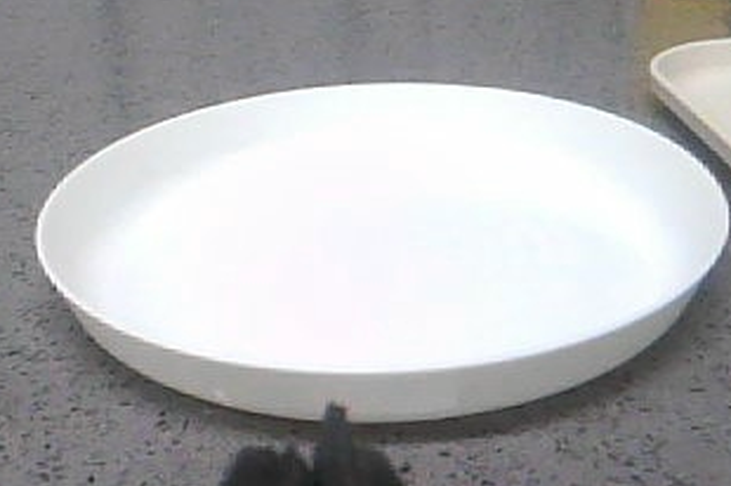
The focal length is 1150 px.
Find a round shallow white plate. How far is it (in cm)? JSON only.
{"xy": [385, 239], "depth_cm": 33.7}
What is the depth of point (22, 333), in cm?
30.2
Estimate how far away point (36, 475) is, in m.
0.246
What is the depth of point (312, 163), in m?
0.388
